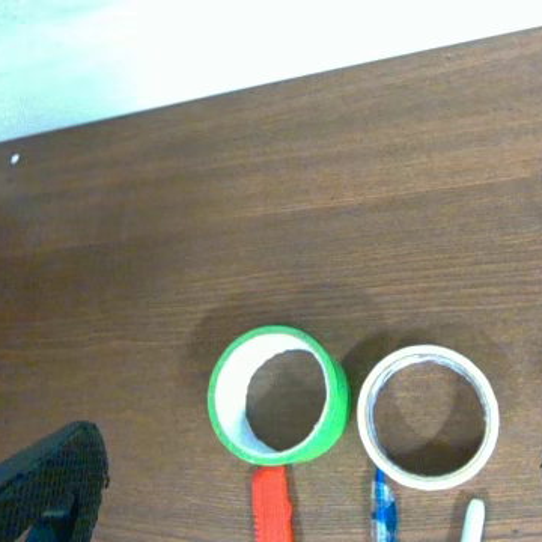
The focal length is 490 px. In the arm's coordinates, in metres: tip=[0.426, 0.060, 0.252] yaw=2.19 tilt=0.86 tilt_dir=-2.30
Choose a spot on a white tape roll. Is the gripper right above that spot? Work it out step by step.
White tape roll: at (428, 417)
Going straight down, the gripper lands at: (422, 460)
Error right in the picture ≈ 0.005 m
Error up in the picture ≈ 0.028 m
Picture right, in the arm's axes = (cos(yaw), sin(yaw)) = (cos(2.19), sin(2.19)) = (-0.580, 0.814)
Picture up, in the arm's axes = (-sin(yaw), cos(yaw)) = (-0.814, -0.580)
Move = error right × picture right + error up × picture up = 0.005 × (-0.580, 0.814) + 0.028 × (-0.814, -0.580) = (-0.026, -0.012) m
Goal = tip + move = (0.426, 0.060) + (-0.026, -0.012) = (0.400, 0.048) m
Distance to move = √((-0.026)² + (-0.012)²) = 0.029 m
Lined up (within 0.02 m)? 0.029 ≥ 0.02, so no
